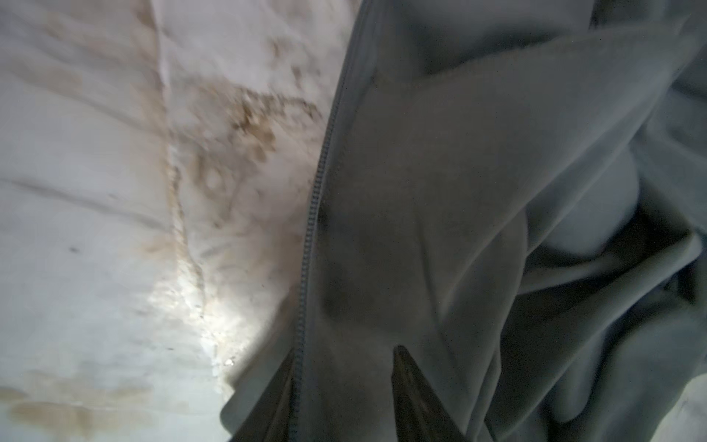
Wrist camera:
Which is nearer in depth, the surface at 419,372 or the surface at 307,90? the surface at 419,372
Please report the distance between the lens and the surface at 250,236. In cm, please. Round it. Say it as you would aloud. twelve centimetres
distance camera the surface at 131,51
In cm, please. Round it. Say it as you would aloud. ten centimetres
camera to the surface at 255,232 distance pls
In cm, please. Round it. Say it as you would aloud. thirteen centimetres
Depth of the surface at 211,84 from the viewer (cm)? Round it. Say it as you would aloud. eleven centimetres
